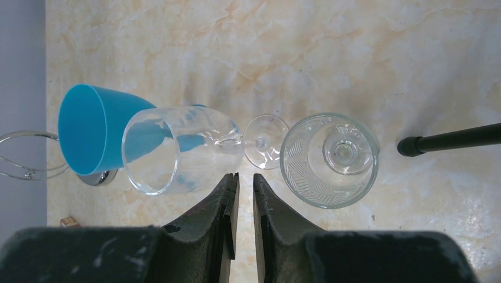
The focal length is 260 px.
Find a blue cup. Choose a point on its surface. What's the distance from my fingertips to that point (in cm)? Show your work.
Where the fingertips would meet: at (243, 178), depth: about 14.9 cm
Blue cup: at (91, 155), depth: about 26.1 cm
Ahead = object depth - fingertip depth = 26.1 - 14.9 = 11.2 cm
Right of the fingertips: about -16.0 cm
Down from the fingertips: about -0.7 cm
Distance = sqrt(ahead^2 + right^2 + down^2) = sqrt(11.2^2 + (-16.0)^2 + (-0.7)^2) = 19.5 cm
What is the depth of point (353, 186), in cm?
16.9
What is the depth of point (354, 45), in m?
0.27
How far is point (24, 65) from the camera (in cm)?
61.7
